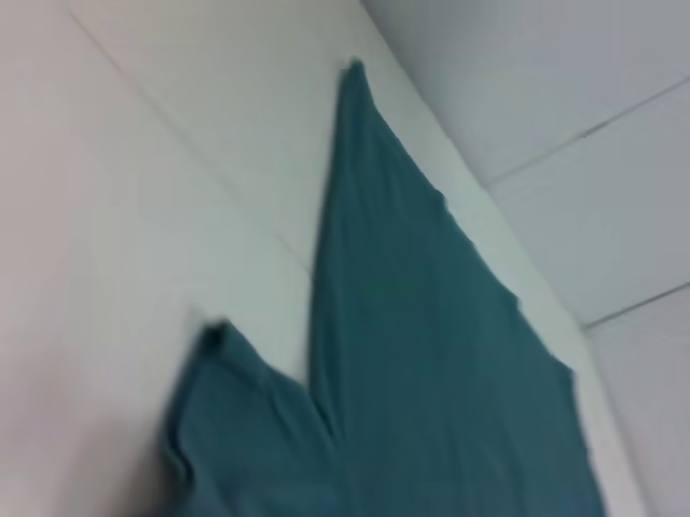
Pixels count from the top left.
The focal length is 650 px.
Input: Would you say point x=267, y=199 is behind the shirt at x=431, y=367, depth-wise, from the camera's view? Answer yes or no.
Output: No
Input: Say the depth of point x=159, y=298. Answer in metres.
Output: 0.270
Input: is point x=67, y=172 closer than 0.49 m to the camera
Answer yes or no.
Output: Yes
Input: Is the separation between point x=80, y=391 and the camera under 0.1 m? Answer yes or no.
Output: No
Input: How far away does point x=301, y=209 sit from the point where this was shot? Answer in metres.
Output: 0.428
